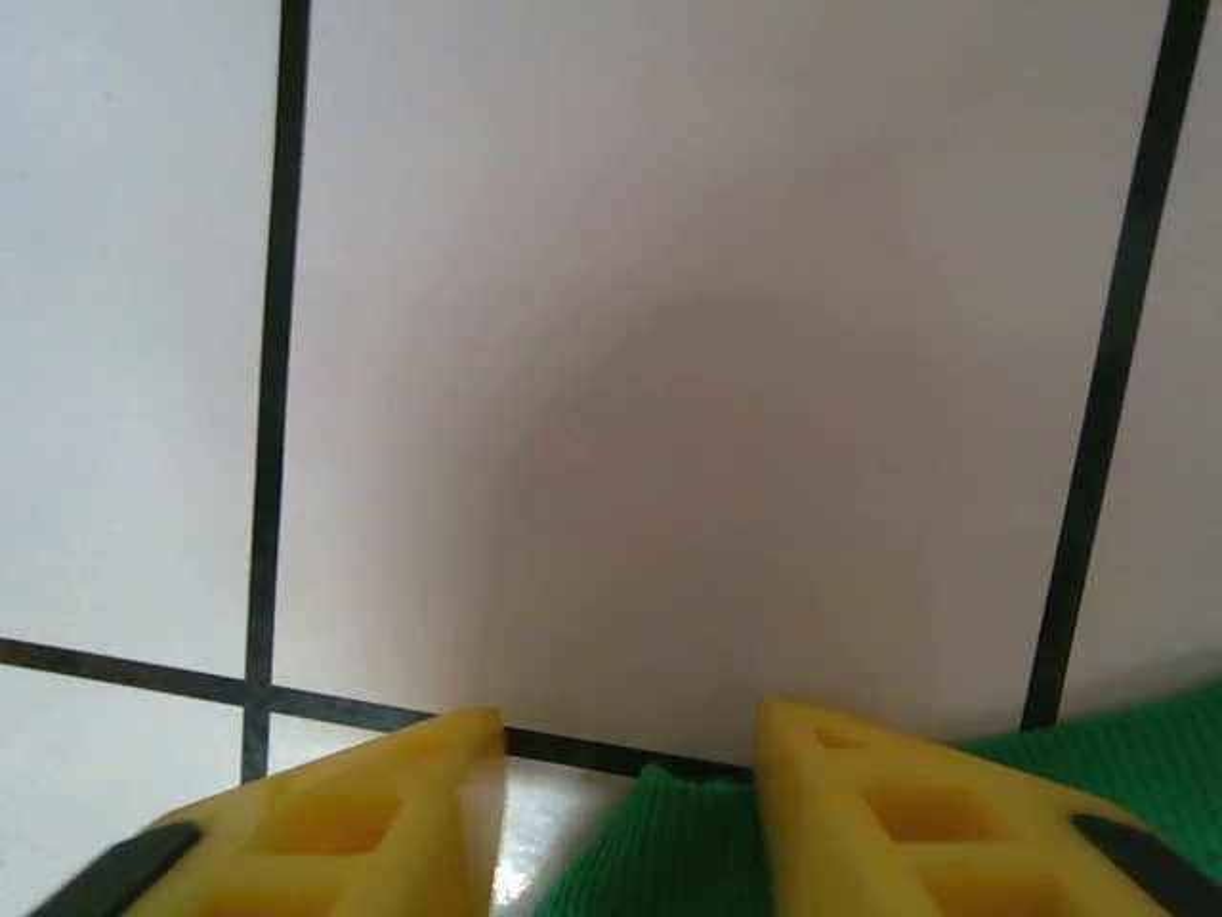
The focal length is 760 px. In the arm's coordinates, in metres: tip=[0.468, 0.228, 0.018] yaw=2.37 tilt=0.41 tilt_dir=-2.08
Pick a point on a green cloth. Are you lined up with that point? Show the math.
Green cloth: pixel (676, 851)
Where the gripper would land: (630, 732)
Offset right in the picture ≈ 0.006 m
Offset up in the picture ≈ -0.012 m
Picture right, in the arm's axes = (cos(yaw), sin(yaw)) = (cos(2.37), sin(2.37)) = (-0.717, 0.697)
Picture up, in the arm's axes = (-sin(yaw), cos(yaw)) = (-0.697, -0.717)
Move = offset right × picture right + offset up × picture up = 0.006 × (-0.717, 0.697) + (-0.012) × (-0.697, -0.717) = (0.004, 0.013) m
New position = tip + move = (0.468, 0.228) + (0.004, 0.013) = (0.472, 0.241) m
Length of the move = √(0.004² + 0.013²) = 0.014 m
Lined up (within 0.02 m)? 0.014 < 0.02, so yes
